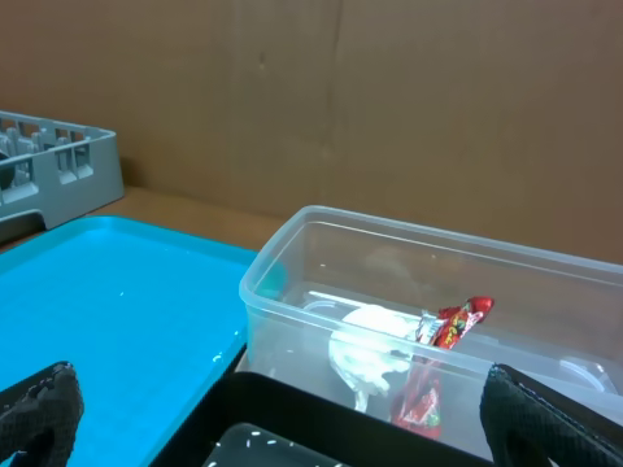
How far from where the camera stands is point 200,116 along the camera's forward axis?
64.0 centimetres

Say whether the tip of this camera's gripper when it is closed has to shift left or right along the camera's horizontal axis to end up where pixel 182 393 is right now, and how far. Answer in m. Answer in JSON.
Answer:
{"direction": "left", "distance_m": 0.093}

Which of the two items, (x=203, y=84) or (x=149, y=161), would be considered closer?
(x=203, y=84)

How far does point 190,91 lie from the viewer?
2.059 feet

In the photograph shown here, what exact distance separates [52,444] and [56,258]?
1.512 ft

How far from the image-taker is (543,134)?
52.3 centimetres

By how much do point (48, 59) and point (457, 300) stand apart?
0.74 metres

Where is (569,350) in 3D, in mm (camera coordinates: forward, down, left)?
(415, 111, -242)

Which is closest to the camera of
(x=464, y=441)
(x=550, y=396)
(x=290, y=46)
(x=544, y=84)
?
(x=550, y=396)

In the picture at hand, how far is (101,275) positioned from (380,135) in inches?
15.46

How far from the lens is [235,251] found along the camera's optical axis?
20.32 inches

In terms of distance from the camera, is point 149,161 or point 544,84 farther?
point 149,161

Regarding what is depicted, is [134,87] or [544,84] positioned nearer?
[544,84]

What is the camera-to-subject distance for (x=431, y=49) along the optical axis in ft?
1.71

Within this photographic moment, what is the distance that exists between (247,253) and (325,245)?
12.5 centimetres

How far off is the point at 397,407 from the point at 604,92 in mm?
430

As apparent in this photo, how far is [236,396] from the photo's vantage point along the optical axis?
29.4 centimetres

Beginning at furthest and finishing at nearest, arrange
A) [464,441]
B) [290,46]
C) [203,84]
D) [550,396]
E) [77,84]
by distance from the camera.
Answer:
[77,84] > [203,84] > [290,46] > [464,441] > [550,396]

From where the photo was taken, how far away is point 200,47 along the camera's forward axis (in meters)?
0.59

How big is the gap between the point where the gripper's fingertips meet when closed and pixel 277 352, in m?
0.22

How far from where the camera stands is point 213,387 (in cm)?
28.1

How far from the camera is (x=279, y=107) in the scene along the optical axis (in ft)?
1.97

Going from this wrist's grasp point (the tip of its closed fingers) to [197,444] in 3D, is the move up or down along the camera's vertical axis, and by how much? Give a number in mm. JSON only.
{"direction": "down", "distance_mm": 101}

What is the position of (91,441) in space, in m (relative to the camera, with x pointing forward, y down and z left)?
(0.274, 0.142, 0.150)

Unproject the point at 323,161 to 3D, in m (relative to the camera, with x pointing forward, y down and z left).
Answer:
(0.614, -0.104, -0.017)

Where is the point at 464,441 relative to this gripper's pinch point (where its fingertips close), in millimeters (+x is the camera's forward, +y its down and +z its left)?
(186, 101, -106)

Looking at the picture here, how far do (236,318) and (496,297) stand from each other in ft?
0.82
